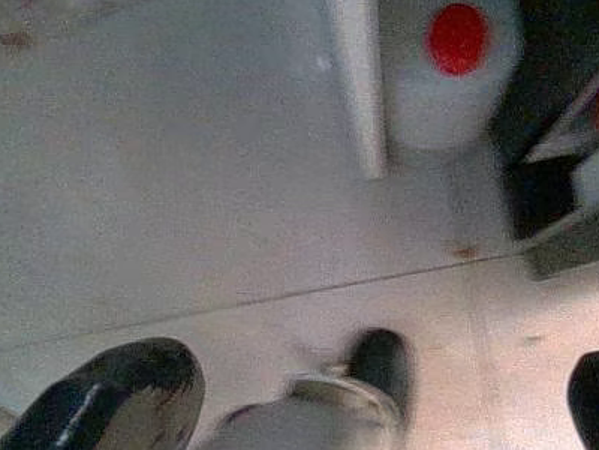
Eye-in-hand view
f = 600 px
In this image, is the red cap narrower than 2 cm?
No.
